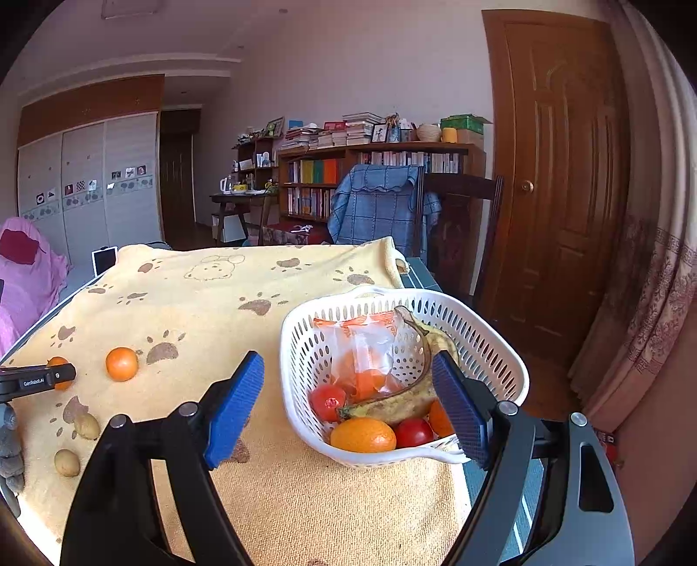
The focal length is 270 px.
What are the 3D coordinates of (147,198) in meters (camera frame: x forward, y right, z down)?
(2.815, -2.738, -1.202)

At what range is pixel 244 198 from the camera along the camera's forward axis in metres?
2.238

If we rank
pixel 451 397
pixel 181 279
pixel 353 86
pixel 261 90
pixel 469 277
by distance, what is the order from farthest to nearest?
pixel 261 90 → pixel 353 86 → pixel 469 277 → pixel 181 279 → pixel 451 397

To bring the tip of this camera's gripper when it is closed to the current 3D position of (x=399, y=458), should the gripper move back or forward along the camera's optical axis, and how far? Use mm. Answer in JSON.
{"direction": "back", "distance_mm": 22}

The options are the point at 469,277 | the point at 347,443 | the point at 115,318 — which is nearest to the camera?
the point at 347,443

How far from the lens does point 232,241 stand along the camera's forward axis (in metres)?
3.173

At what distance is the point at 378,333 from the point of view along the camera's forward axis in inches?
8.90

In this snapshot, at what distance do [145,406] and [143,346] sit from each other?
4.16 inches

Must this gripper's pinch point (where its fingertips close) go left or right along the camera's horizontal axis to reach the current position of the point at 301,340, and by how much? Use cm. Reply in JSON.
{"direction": "left", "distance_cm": 3.8}

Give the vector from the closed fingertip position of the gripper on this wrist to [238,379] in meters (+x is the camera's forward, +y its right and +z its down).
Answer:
(-0.039, -0.041, -0.002)

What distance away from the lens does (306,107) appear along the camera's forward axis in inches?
78.95

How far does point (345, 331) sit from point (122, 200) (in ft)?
13.051

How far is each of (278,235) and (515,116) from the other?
5.509ft

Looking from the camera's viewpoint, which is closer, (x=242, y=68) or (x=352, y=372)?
(x=352, y=372)

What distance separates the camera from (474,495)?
0.433ft

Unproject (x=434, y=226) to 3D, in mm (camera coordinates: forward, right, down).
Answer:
(1195, 420, -279)

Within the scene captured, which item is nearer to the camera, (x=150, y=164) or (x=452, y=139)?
(x=452, y=139)

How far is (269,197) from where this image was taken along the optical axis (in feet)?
7.160

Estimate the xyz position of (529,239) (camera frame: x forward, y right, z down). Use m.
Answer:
(1.177, 0.986, -0.247)

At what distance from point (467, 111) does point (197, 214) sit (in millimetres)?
5228

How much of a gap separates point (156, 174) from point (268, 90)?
1.939 metres

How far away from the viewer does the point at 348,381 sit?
203 millimetres

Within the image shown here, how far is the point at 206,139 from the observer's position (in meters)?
3.848

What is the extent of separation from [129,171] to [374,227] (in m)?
3.481

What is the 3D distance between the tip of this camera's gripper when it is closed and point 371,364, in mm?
83

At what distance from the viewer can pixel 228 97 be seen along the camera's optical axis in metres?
3.042

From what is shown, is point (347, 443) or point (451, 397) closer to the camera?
point (451, 397)
